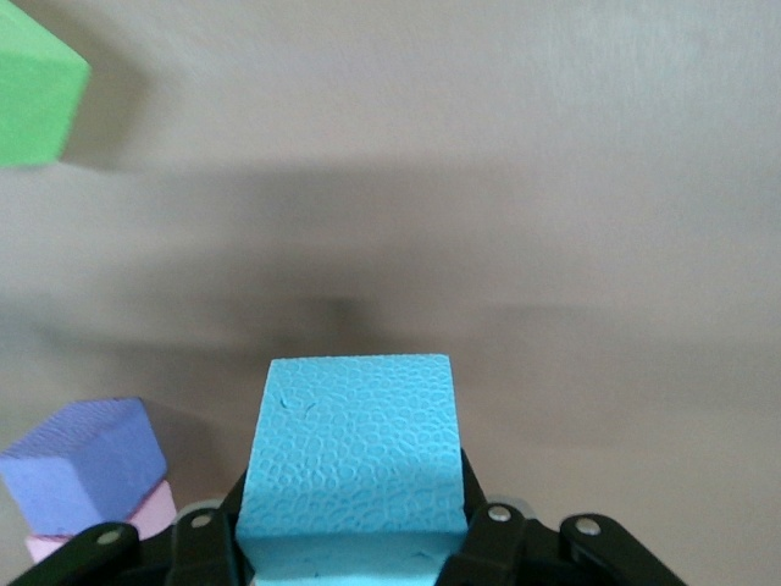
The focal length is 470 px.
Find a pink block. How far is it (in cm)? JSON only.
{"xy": [155, 513], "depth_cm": 33.0}
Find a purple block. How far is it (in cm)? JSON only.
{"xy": [79, 473], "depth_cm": 27.3}
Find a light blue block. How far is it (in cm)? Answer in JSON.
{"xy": [354, 488], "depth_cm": 11.3}
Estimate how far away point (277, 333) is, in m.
0.281
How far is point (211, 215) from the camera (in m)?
0.261
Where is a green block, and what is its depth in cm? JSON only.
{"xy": [44, 76], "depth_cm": 22.3}
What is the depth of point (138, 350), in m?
0.303
